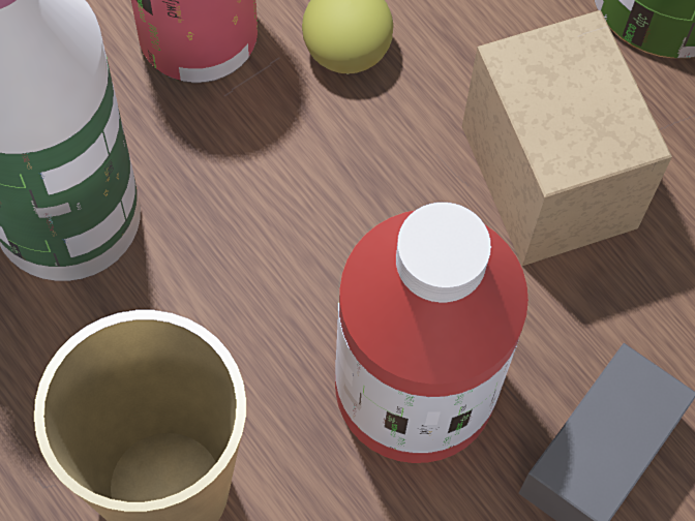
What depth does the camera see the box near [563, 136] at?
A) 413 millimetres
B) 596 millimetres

B) 596 millimetres

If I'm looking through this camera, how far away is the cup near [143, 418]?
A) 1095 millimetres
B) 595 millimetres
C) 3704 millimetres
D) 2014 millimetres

B) 595 millimetres

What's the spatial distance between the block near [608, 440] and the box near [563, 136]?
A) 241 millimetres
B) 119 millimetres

B) 119 millimetres

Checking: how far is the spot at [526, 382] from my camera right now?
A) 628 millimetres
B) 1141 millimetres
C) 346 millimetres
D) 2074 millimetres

A) 628 millimetres

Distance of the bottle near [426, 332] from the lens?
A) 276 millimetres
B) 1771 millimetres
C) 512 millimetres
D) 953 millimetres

C) 512 millimetres

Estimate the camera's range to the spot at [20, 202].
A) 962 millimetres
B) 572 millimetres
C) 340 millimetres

B) 572 millimetres

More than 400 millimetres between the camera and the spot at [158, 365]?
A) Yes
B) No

A) Yes

